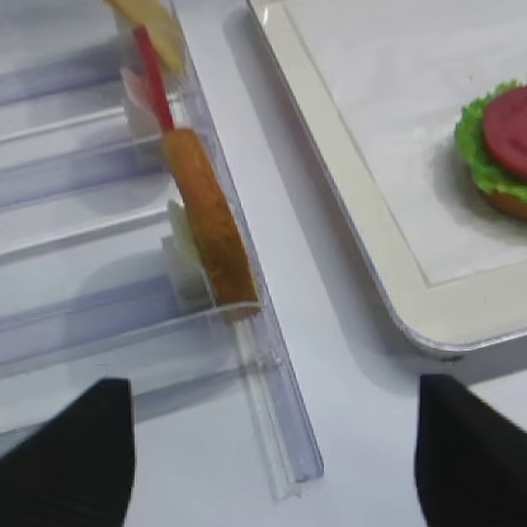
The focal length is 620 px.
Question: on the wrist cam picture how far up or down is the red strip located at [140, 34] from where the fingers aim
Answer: up 6.8 centimeters

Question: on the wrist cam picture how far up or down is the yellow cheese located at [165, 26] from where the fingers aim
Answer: up 7.3 centimeters

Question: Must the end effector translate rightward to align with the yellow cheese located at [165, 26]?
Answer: no

